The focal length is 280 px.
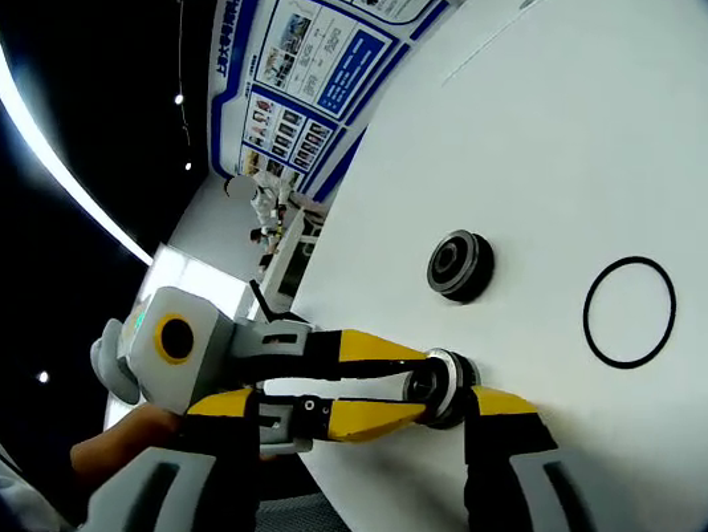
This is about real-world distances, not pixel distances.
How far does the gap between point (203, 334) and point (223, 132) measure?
12.408ft

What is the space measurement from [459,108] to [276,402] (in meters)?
0.351

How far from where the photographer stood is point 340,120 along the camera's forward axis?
2.584 meters

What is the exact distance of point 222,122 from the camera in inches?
114.54

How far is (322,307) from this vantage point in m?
0.433

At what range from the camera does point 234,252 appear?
12.943 ft

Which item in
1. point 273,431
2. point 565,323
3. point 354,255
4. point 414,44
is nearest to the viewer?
point 565,323

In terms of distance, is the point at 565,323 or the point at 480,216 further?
the point at 480,216

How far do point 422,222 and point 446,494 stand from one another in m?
0.222

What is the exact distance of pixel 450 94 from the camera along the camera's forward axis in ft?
1.083

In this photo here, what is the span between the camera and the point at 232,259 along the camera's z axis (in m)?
3.917

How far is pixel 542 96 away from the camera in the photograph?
0.149 metres

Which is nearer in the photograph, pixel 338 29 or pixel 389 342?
pixel 389 342

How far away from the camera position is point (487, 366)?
4.84 inches

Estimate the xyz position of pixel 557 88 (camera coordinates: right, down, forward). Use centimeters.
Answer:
(15.1, -13.3, 13.5)

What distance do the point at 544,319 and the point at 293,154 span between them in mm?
3529

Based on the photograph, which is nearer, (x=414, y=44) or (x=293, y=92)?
(x=414, y=44)

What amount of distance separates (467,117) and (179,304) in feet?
1.022

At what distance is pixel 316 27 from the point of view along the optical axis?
1.636m

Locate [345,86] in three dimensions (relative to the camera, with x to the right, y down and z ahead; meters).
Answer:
(-0.090, -1.633, 2.183)

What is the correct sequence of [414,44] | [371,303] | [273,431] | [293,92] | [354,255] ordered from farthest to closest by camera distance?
[293,92] > [414,44] > [354,255] > [371,303] > [273,431]

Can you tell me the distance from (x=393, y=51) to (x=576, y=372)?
7.931 feet

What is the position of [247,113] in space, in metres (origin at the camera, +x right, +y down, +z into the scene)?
(-1.239, -1.741, 2.705)
